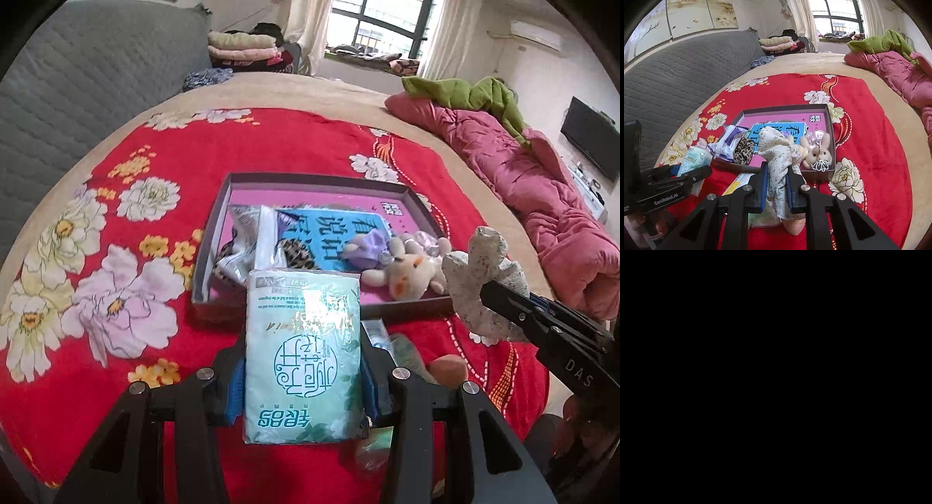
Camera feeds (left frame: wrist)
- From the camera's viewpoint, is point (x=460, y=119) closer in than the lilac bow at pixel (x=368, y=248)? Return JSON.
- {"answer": false}
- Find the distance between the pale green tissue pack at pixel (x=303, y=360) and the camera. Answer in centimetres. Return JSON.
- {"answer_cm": 8.6}
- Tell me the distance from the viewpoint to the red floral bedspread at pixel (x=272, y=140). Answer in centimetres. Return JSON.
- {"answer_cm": 44.8}
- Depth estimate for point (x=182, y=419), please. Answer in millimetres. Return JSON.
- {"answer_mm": 52}
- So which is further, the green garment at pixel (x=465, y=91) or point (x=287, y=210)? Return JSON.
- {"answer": "green garment at pixel (x=465, y=91)"}
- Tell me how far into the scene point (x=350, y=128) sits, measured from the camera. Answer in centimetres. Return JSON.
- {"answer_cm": 54.0}
